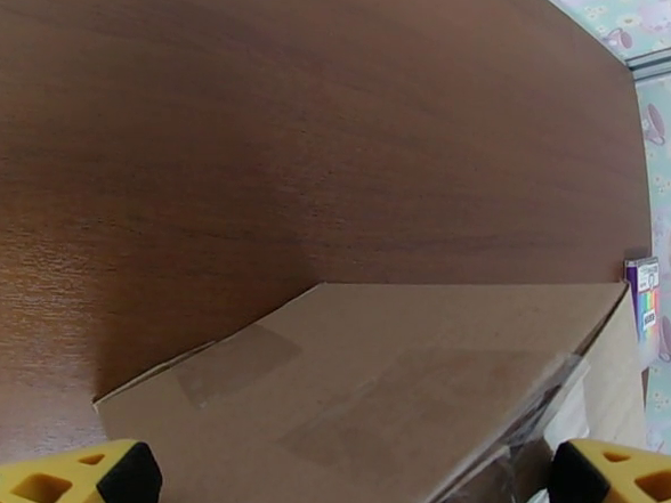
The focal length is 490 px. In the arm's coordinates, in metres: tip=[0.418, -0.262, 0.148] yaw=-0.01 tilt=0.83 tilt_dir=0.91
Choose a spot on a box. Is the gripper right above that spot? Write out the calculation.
Box: pixel (363, 426)
Going straight down, the gripper lands at: (368, 466)
Error right in the picture ≈ 0.010 m
Error up in the picture ≈ 0.004 m
Picture right, in the arm's axes = (cos(yaw), sin(yaw)) = (cos(-0.01), sin(-0.01)) = (1.000, -0.010)
Picture up, in the arm's axes = (-sin(yaw), cos(yaw)) = (0.010, 1.000)
Move = error right * picture right + error up * picture up = 0.010 * (1.000, -0.010) + 0.004 * (0.010, 1.000) = (0.010, 0.004) m
New position = tip + move = (0.418, -0.262) + (0.010, 0.004) = (0.428, -0.258) m
Distance to move = sqrt(0.010^2 + 0.004^2) = 0.011 m
Lined up (within 0.02 m)? 0.011 < 0.02, so yes
